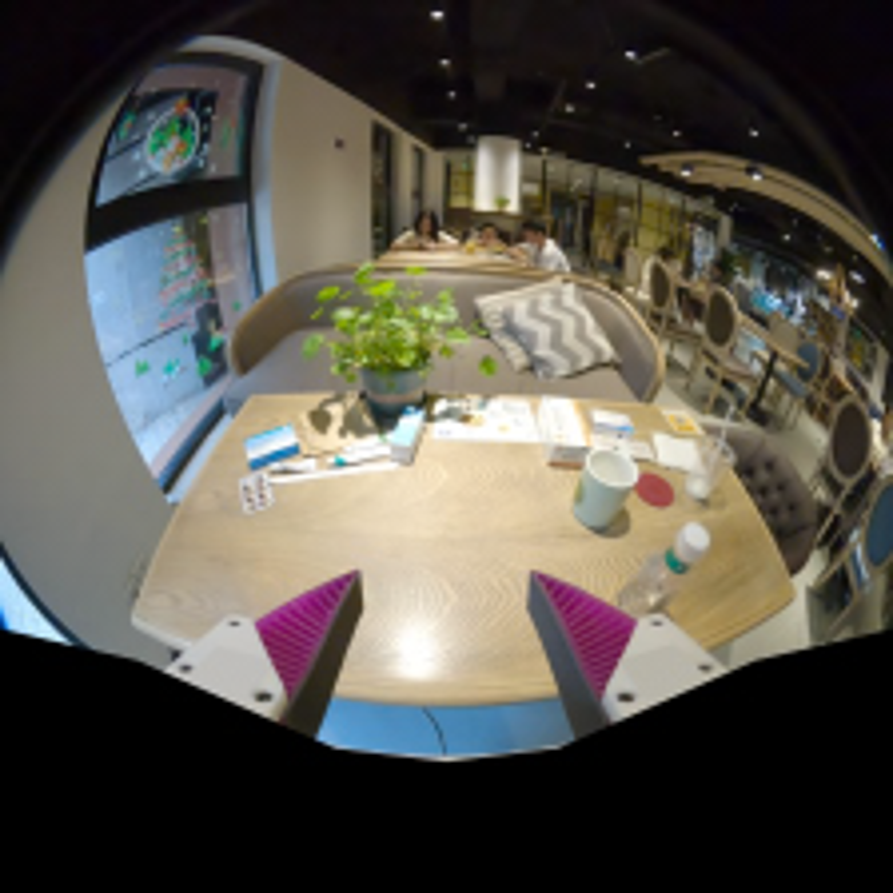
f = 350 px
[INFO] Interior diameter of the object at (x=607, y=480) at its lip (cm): 7.8
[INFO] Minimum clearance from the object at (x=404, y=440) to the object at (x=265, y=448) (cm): 17.5
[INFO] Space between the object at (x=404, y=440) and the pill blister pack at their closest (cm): 21.4
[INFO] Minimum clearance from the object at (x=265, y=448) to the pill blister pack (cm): 1.8
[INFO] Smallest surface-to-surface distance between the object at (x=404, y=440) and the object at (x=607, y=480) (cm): 27.3
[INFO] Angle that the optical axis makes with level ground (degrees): 40
